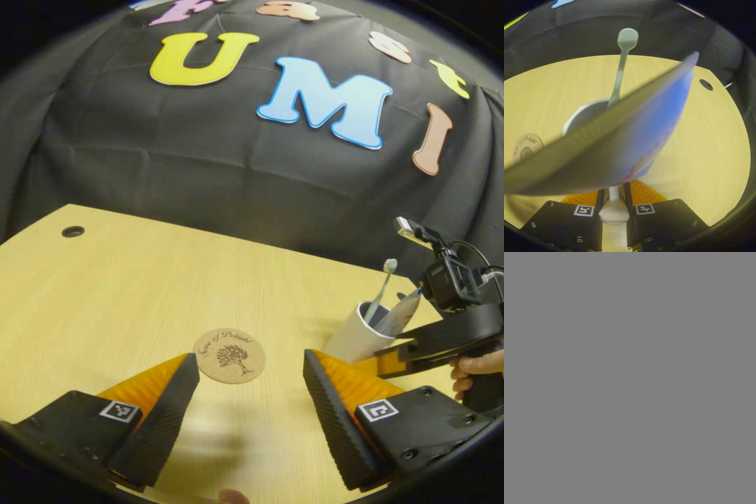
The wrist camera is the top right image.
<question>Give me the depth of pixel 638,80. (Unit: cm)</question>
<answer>24.0 cm</answer>
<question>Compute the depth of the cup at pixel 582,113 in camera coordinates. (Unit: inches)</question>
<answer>3.6 in</answer>
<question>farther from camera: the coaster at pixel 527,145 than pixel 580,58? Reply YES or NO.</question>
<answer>NO</answer>
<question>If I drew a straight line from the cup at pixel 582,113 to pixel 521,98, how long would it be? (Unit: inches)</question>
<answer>10.8 in</answer>
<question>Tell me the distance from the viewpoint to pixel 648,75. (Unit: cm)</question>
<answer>25.5 cm</answer>
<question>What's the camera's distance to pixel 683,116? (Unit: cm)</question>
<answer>20.9 cm</answer>
